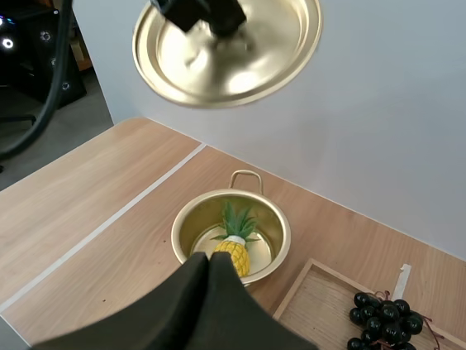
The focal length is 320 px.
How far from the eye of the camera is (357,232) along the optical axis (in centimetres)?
52.9

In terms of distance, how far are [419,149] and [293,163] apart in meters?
0.22

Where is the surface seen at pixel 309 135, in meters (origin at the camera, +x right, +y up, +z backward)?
(0.127, 0.066, -0.529)

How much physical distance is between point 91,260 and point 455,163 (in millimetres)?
541

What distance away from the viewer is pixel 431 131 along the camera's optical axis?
40.3cm

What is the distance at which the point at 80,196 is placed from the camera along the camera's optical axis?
600 millimetres

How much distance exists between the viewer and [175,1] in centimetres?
16.9

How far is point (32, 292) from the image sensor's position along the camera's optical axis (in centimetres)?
46.3

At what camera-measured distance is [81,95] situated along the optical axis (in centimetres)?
214.1

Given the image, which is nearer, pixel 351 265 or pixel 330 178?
pixel 351 265

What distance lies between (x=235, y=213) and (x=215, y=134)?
221 millimetres

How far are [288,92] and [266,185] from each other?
7.39 inches

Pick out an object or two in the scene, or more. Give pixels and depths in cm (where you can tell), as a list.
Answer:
- gold pot (194, 218): 49.3 cm
- gold lid (229, 42): 28.4 cm
- wooden tray (311, 316): 41.8 cm
- yellow pineapple (232, 253)

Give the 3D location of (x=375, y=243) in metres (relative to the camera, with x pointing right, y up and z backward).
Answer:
(0.234, -0.113, -0.512)

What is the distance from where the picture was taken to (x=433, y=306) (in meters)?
0.43

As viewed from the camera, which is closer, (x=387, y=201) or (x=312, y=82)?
(x=312, y=82)

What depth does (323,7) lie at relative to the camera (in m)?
0.40

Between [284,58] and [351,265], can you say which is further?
[351,265]
